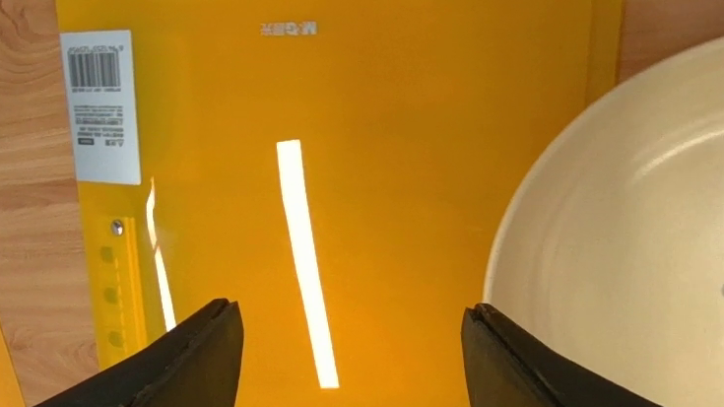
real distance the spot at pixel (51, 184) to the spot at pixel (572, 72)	27.6 cm
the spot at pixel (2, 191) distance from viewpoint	36.4 cm
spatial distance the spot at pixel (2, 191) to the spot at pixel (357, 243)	22.6 cm
